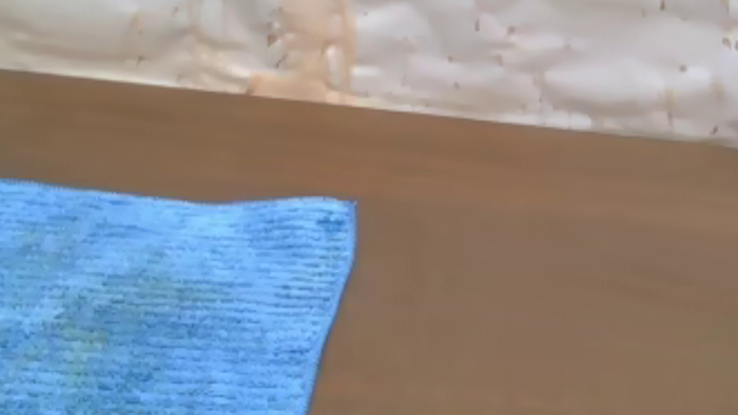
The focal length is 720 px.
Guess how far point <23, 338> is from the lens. Roughly 356 millimetres from the viewpoint.
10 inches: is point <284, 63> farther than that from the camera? Yes.
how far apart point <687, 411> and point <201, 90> About 453 millimetres.
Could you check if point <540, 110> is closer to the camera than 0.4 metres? No.
